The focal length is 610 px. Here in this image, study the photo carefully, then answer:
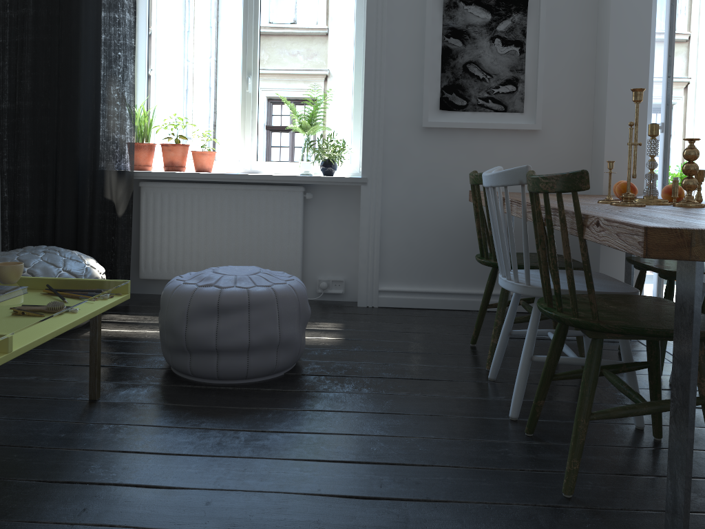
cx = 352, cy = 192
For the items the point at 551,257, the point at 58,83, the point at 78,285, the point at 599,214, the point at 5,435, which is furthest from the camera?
the point at 78,285

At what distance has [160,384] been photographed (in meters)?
2.25

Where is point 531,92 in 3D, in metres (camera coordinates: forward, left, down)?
(3.55, -1.05, -0.58)

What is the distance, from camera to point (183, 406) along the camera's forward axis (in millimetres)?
2047

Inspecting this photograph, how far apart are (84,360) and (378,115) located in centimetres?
201

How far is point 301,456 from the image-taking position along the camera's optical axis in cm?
171

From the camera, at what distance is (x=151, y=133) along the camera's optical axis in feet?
12.9

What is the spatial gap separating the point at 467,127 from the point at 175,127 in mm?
1869

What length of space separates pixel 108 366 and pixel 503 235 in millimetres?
1625

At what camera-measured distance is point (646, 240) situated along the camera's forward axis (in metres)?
1.17

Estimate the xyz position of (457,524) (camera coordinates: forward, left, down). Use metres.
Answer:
(1.40, -0.24, 0.77)

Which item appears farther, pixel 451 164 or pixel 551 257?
pixel 451 164

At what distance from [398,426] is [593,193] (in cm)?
213

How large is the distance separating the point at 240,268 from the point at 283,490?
1142mm

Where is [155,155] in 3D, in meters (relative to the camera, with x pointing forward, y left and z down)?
(4.14, 1.35, -0.25)

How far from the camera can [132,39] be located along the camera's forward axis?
11.6 ft

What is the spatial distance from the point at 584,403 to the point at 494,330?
971 mm

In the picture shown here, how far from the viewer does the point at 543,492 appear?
61.0 inches

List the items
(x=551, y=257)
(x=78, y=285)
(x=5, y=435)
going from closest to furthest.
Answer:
(x=551, y=257), (x=5, y=435), (x=78, y=285)

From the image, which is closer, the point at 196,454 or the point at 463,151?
the point at 196,454

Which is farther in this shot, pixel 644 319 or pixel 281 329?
pixel 281 329

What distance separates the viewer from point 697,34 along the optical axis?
11.5 meters

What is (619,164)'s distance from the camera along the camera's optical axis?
3.35 meters
